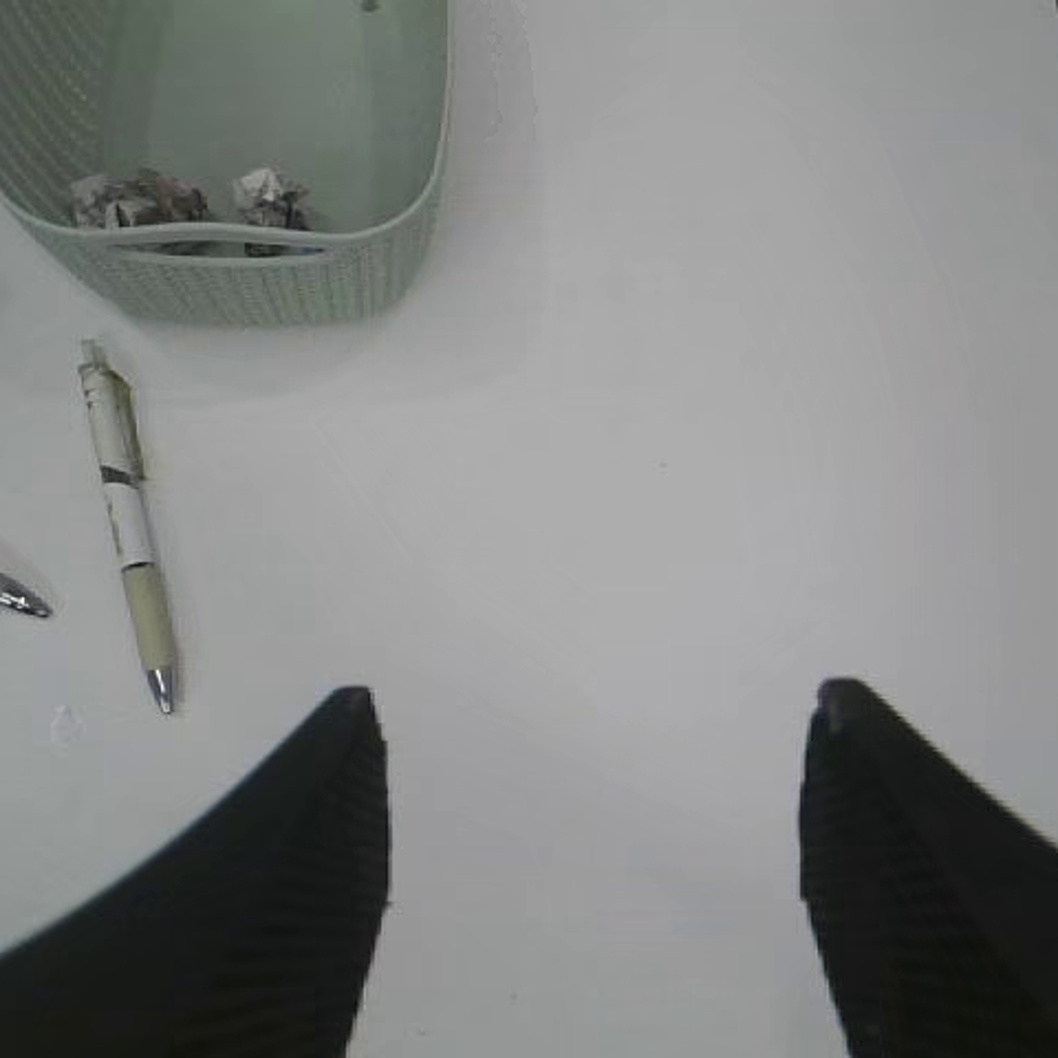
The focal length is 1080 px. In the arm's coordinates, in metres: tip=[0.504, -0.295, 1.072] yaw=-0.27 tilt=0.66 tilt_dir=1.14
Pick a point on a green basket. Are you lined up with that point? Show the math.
Green basket: pixel (197, 89)
Where the gripper would land if it went straight down: (484, 724)
Gap right in the image ≈ -0.125 m
Gap up in the image ≈ 0.272 m
Image right, in the arm's axes = (cos(yaw), sin(yaw)) = (cos(-0.27), sin(-0.27)) = (0.964, -0.267)
Image up, in the arm's axes = (-sin(yaw), cos(yaw)) = (0.267, 0.964)
Move = gap right * image right + gap up * image up = -0.125 * (0.964, -0.267) + 0.272 * (0.267, 0.964) = (-0.048, 0.296) m
Goal = tip + move = (0.504, -0.295) + (-0.048, 0.296) = (0.456, 0.001) m
Length of the move = sqrt((-0.048)^2 + 0.296^2) = 0.300 m
Lined up (within 0.02 m)? 0.300 >= 0.02, so no
